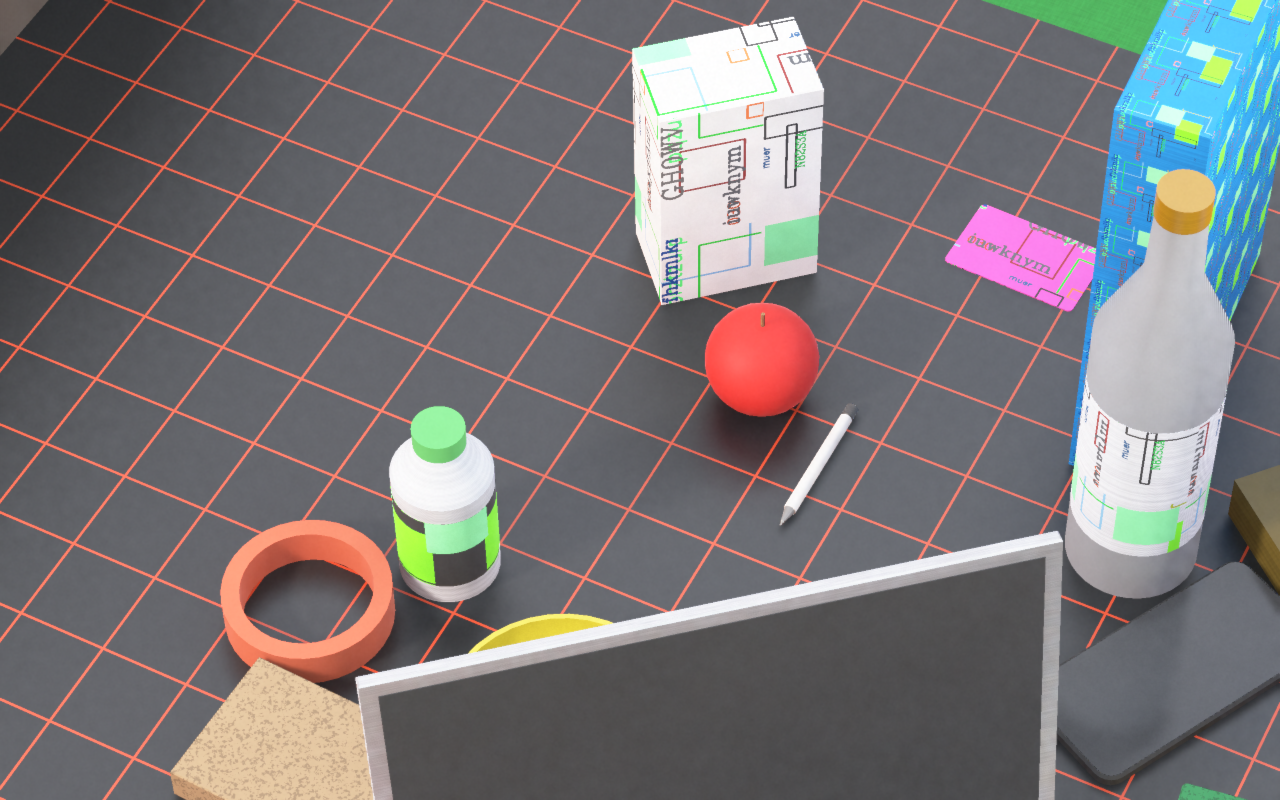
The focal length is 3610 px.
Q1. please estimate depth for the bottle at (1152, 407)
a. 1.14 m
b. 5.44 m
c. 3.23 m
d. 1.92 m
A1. d

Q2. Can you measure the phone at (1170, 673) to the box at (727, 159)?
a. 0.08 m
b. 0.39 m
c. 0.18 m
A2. b

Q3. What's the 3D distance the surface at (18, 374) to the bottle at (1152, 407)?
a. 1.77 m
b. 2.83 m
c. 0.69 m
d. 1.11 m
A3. c

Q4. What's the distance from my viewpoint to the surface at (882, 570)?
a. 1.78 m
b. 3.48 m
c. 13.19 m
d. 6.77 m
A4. a

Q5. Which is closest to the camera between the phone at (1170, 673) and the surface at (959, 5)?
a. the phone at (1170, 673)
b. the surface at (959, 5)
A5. a

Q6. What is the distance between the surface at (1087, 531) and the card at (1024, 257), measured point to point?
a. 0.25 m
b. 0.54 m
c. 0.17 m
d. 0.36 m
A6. a

